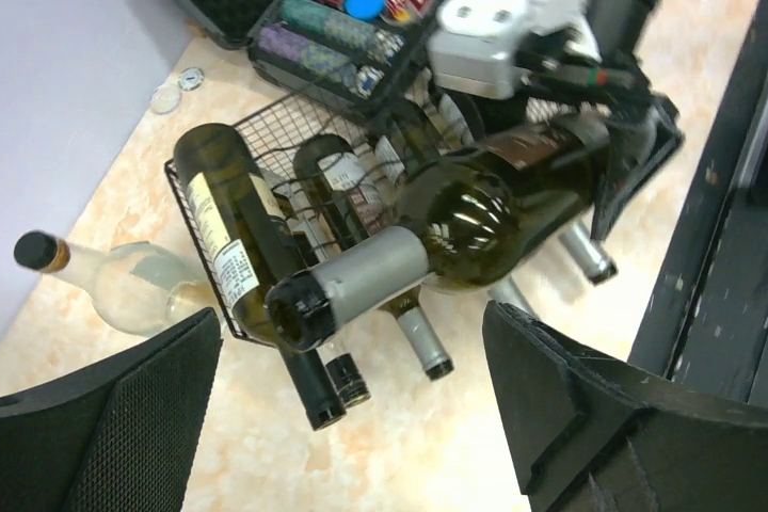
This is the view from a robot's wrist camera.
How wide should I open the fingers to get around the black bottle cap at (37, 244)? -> 2.9 cm
